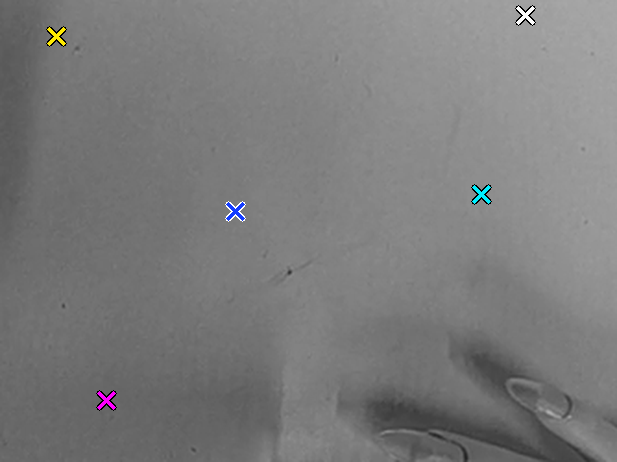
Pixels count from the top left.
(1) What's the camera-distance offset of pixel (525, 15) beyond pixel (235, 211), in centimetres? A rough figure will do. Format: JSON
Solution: {"estimate_cm": 4}
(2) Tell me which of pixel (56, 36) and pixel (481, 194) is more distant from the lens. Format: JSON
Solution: {"estimate": "pixel (481, 194)"}
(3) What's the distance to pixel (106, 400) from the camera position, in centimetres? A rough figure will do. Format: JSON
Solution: {"estimate_cm": 13}
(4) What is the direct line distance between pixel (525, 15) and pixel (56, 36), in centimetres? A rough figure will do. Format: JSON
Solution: {"estimate_cm": 15}
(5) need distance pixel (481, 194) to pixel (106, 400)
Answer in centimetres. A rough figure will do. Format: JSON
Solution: {"estimate_cm": 12}
